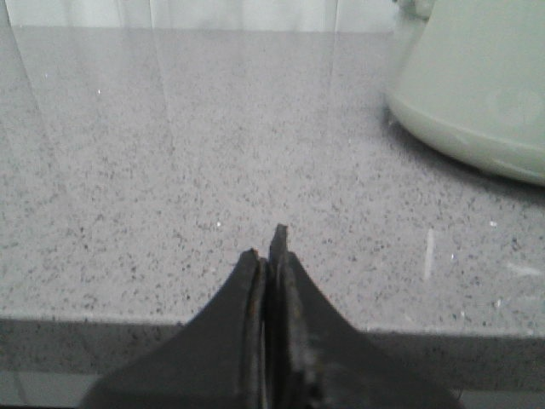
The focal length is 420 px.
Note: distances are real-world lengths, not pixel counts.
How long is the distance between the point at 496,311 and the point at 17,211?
10.35 inches

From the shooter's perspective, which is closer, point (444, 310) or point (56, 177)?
point (444, 310)

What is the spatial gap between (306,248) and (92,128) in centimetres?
23.6

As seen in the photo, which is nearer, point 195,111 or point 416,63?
point 416,63

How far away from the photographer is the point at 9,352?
0.190 meters

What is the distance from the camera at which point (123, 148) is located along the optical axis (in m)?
0.328

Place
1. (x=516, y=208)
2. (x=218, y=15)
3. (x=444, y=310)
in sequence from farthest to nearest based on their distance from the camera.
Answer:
(x=218, y=15) > (x=516, y=208) > (x=444, y=310)

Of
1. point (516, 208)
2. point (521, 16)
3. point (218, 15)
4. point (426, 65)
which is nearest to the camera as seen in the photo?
point (521, 16)

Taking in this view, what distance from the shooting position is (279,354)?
94 mm

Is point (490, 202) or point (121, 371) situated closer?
point (121, 371)

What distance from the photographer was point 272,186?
279 mm

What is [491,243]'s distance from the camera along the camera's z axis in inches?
8.96

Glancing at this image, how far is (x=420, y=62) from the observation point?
0.284 meters

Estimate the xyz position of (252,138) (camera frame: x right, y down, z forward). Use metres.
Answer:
(-0.017, -0.039, 0.345)

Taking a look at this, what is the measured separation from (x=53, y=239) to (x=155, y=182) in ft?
0.241

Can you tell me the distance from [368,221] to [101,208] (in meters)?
0.160

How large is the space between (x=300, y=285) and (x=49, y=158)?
0.908 ft

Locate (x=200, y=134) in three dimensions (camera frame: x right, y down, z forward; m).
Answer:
(-0.062, -0.043, 0.353)

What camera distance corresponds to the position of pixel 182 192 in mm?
271

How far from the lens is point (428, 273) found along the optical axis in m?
0.207

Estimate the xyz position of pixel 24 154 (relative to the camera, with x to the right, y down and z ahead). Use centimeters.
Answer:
(-18.7, -2.3, 31.7)

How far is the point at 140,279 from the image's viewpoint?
202 millimetres

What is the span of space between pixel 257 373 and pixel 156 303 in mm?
114
